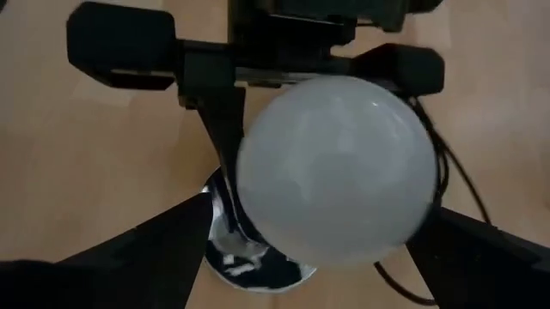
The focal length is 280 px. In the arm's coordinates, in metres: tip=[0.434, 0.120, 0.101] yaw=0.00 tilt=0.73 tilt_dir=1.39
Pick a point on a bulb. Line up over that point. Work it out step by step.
Bulb: at (335, 175)
Where the gripper would land: (304, 203)
Gap right in the image ~ 0.002 m
Gap up in the image ~ 0.003 m
Image right, in the arm's axes = (cos(yaw), sin(yaw)) = (cos(0.00), sin(0.00)) = (1.000, 0.000)
Image up, in the arm's axes = (-sin(yaw), cos(yaw)) = (0.000, 1.000)
Move = gap right * image right + gap up * image up = 0.002 * (1.000, 0.000) + 0.003 * (0.000, 1.000) = (0.002, 0.003) m
New position = tip + move = (0.434, 0.120) + (0.002, 0.003) = (0.436, 0.123) m
Distance to move = sqrt(0.002**2 + 0.003**2) = 0.004 m
Lined up already (within 0.02 m)? 0.004 < 0.02, so yes
